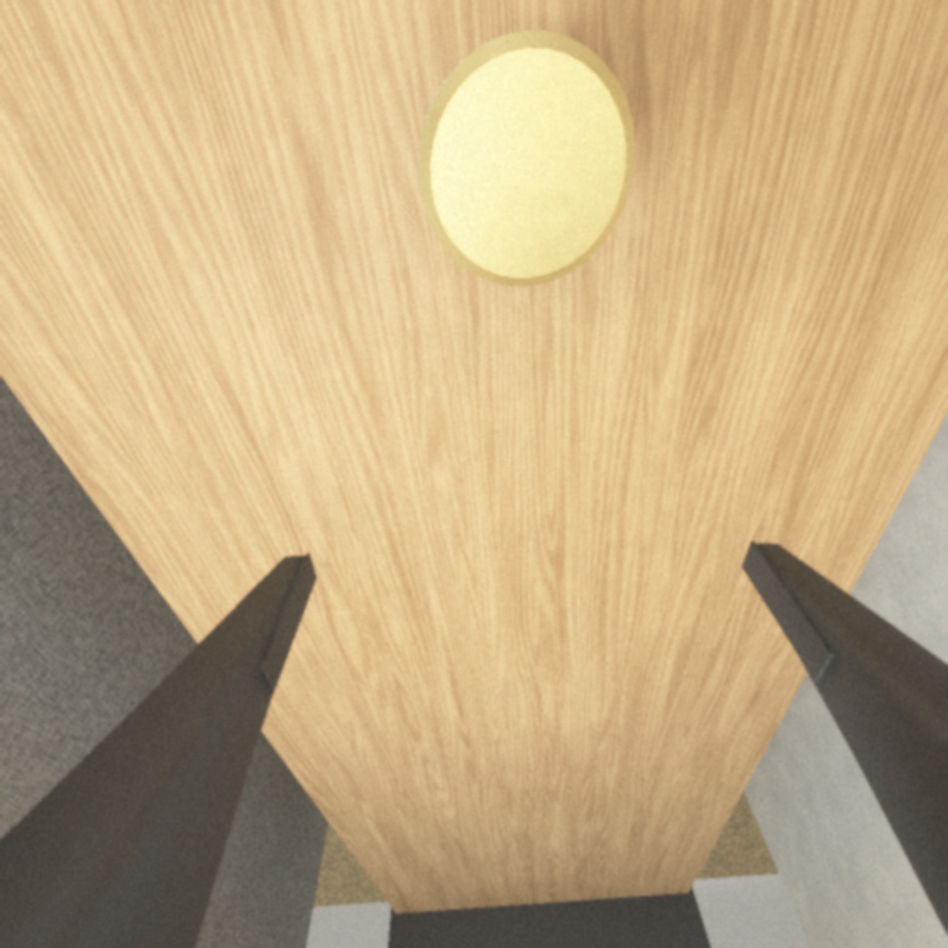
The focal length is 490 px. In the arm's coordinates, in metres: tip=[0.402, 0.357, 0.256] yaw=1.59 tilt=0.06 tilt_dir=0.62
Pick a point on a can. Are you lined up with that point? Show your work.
Can: pixel (527, 158)
Spot straight below the gripper: (485, 306)
Offset right in the picture ≈ 0.008 m
Offset up in the picture ≈ 0.081 m
Picture right, in the arm's axes = (cos(yaw), sin(yaw)) = (cos(1.59), sin(1.59)) = (-0.019, 1.000)
Picture up, in the arm's axes = (-sin(yaw), cos(yaw)) = (-1.000, -0.019)
Move = offset right * picture right + offset up * picture up = 0.008 * (-0.019, 1.000) + 0.081 * (-1.000, -0.019) = (-0.081, 0.006) m
Target = tip + move = (0.402, 0.357) + (-0.081, 0.006) = (0.321, 0.363) m
Length of the move = sqrt((-0.081)^2 + 0.006^2) = 0.081 m
Lined up (within 0.02 m)? 0.081 >= 0.02, so no
